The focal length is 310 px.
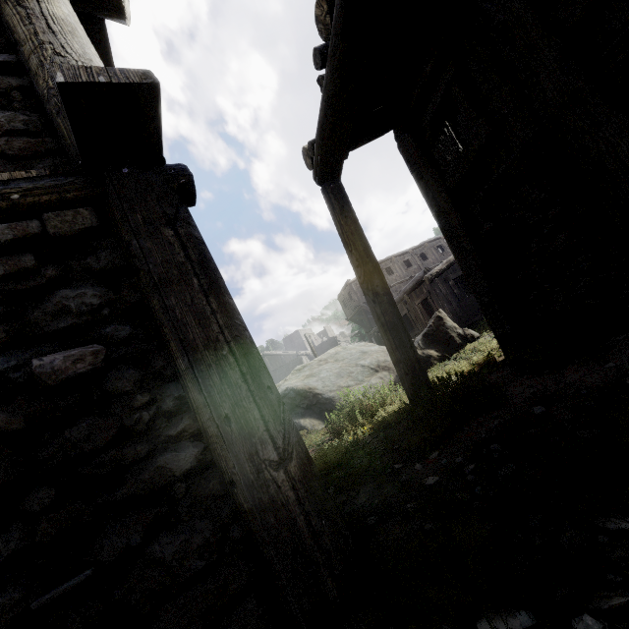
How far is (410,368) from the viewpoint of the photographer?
505cm

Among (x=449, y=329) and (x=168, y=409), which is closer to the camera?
(x=168, y=409)

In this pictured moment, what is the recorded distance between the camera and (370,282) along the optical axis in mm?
5387

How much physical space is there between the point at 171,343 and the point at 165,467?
67 centimetres

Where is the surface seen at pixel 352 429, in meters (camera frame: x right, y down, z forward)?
(0.69, 2.11, 5.75)

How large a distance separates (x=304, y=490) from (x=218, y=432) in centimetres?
58

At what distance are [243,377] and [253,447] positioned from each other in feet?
1.27

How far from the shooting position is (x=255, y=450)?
5.66 feet

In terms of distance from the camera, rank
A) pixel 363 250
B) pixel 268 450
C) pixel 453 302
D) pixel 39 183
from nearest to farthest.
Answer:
pixel 268 450 → pixel 39 183 → pixel 363 250 → pixel 453 302

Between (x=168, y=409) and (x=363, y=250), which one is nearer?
(x=168, y=409)

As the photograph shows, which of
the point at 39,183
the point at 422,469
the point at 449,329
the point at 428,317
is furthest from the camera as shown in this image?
the point at 428,317

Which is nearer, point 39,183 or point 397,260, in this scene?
point 39,183

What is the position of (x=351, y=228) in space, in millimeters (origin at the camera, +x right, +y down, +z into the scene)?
(648, -1512, 5531)

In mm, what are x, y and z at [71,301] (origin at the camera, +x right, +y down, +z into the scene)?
(-1391, -76, 1799)

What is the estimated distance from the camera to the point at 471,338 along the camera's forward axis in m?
9.76

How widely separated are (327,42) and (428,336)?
25.7 ft

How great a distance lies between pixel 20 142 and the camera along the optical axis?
2131mm

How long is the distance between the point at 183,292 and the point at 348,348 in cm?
1162

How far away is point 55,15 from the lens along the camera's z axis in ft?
8.17

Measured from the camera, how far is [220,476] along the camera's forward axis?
1.75 meters

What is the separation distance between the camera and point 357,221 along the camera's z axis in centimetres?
559

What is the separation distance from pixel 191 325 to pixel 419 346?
866 centimetres

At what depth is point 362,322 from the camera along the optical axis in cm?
3941
